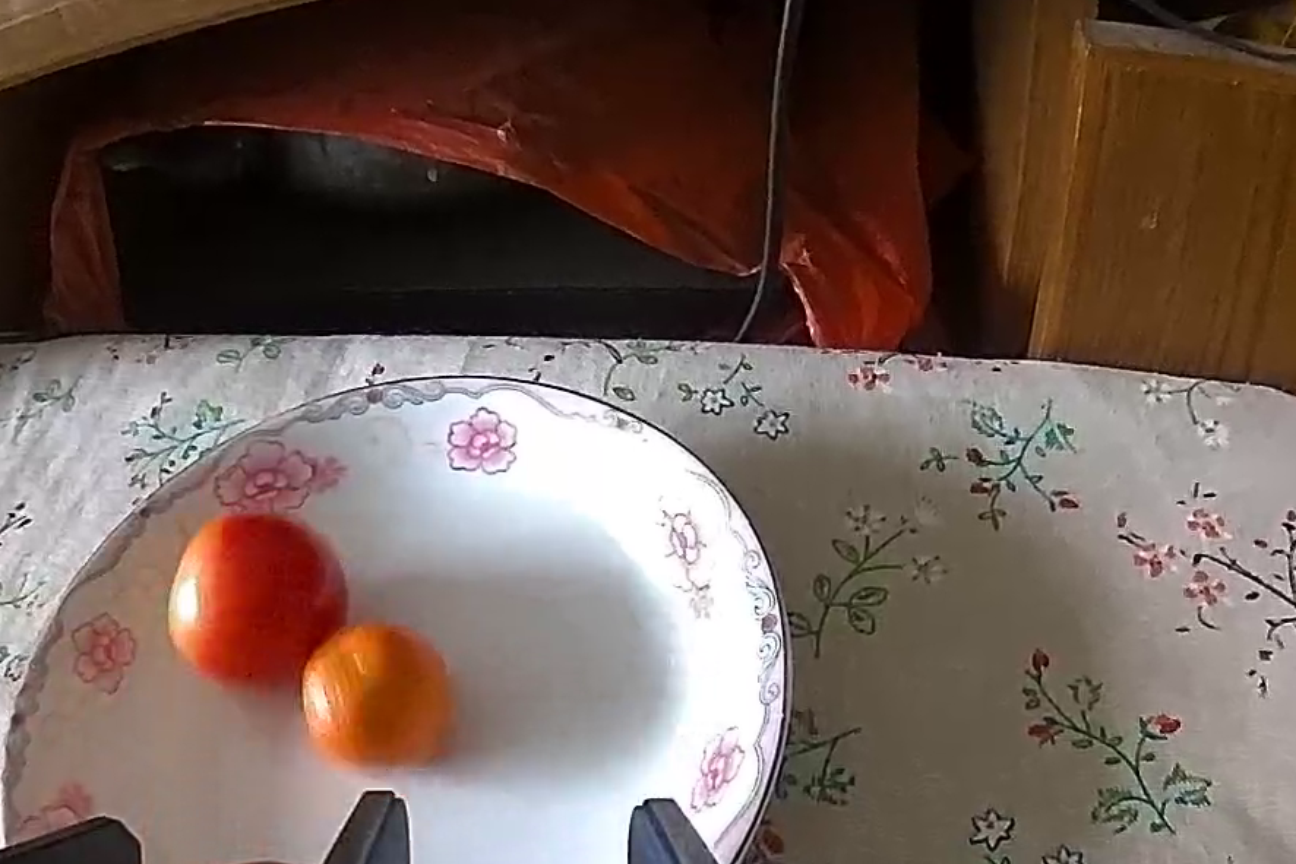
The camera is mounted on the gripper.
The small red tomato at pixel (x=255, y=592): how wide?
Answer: Around 4.3 cm.
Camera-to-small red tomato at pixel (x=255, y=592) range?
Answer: Around 24.9 cm.
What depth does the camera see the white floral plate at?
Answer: Around 26.1 cm.
